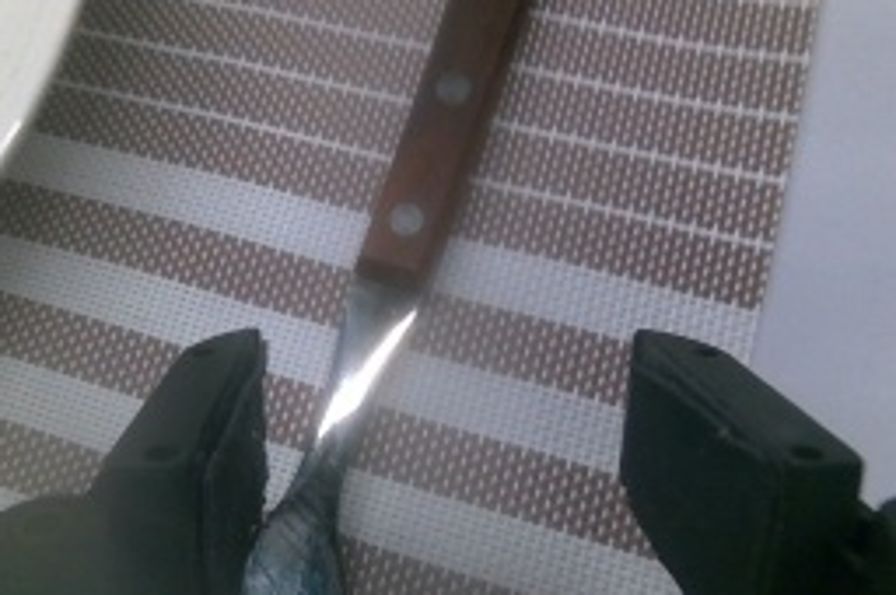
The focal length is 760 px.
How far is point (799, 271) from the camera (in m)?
0.130
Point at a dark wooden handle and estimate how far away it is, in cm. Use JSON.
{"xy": [435, 152], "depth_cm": 13.7}
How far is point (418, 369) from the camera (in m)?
0.133
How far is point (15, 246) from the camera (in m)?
0.147
